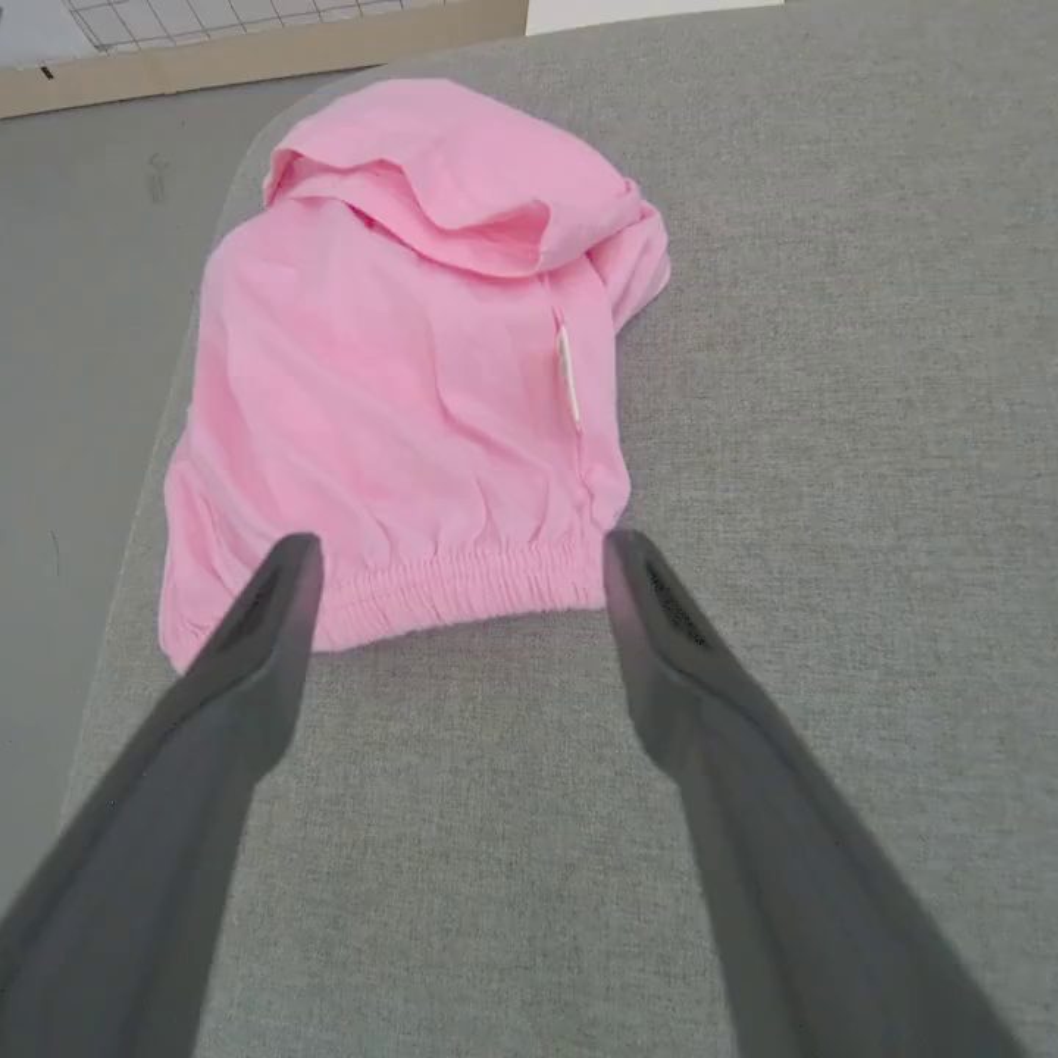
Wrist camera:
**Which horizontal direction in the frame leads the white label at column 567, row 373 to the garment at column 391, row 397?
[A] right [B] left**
[B] left

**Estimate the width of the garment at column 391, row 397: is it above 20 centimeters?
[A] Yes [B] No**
[B] No

